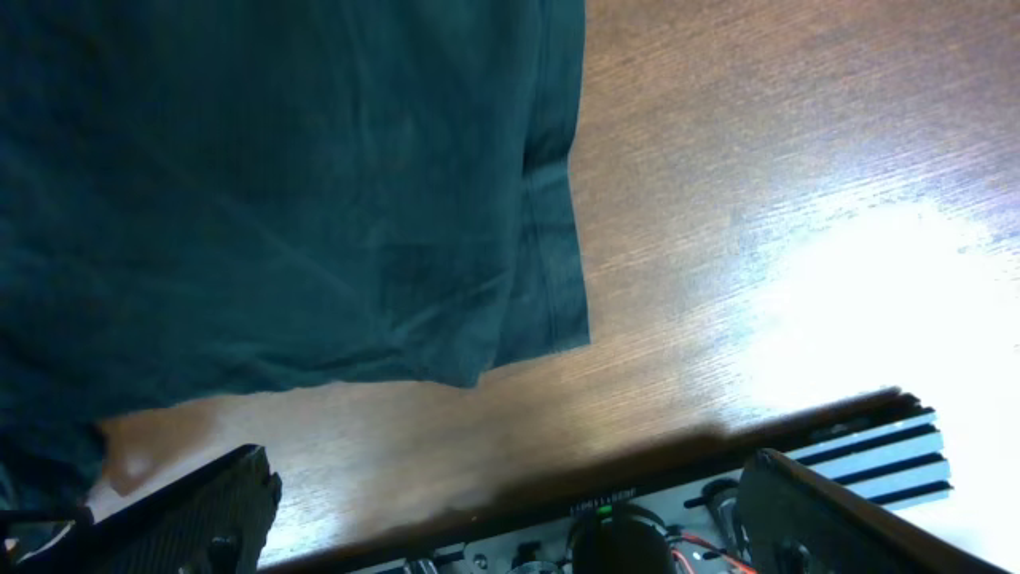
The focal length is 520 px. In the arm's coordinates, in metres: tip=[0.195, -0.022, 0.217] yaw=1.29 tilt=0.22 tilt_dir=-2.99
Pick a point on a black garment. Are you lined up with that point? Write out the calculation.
Black garment: at (289, 214)
Where the gripper would land: (541, 258)
Offset right in the image ≈ -0.156 m
Offset up in the image ≈ 0.026 m
Image right, in the arm's axes = (cos(yaw), sin(yaw)) = (cos(1.29), sin(1.29)) = (0.277, 0.961)
Image up, in the arm's axes = (-sin(yaw), cos(yaw)) = (-0.961, 0.277)
Move = offset right × image right + offset up × image up = -0.156 × (0.277, 0.961) + 0.026 × (-0.961, 0.277) = (-0.068, -0.143) m
Goal = tip + move = (0.195, -0.022) + (-0.068, -0.143) = (0.127, -0.165) m
Length of the move = √((-0.068)² + (-0.143)²) = 0.158 m
Lined up (within 0.02 m)? 0.158 ≥ 0.02, so no
